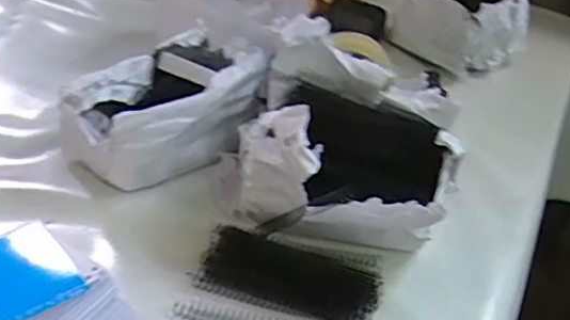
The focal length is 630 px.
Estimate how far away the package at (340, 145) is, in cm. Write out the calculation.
Edge pixels: (238, 127), (450, 186)
Actual span ≈ 21.2 cm
Span in the image = √((450 − 238)² + (186 − 127)²) = 220 px
Distance from the camera = focal length × actual span / span in the image = 630 × 21.2 / 220 = 60.7 cm
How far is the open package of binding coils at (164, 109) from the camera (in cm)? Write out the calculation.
Edge pixels: (64, 149), (269, 58)
Actual span ≈ 23.4 cm
Span in the image = √((269 − 64)² + (149 − 58)²) = 224 px
Distance from the camera = focal length × actual span / span in the image = 630 × 23.4 / 224 = 65.8 cm
